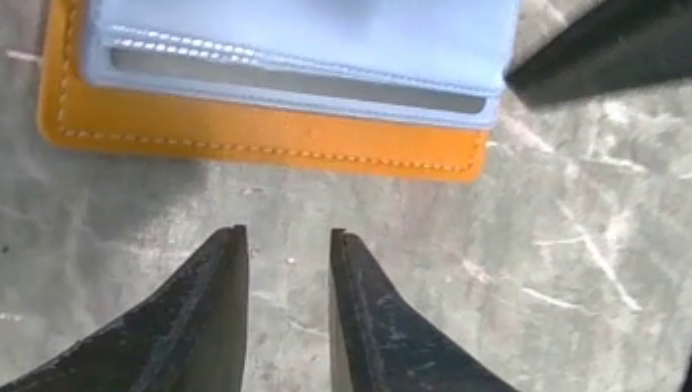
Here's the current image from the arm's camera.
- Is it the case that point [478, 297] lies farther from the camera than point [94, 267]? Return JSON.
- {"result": true}
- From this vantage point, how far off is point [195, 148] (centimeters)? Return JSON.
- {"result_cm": 17.0}
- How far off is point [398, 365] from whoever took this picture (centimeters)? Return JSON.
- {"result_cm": 8.9}
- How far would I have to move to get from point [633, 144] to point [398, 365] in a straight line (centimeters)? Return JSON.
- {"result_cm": 17.2}
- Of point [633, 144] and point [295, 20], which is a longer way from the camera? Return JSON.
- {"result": "point [633, 144]"}
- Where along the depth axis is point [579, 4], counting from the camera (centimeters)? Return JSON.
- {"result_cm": 21.7}
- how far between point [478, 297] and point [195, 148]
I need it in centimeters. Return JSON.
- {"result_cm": 9.0}
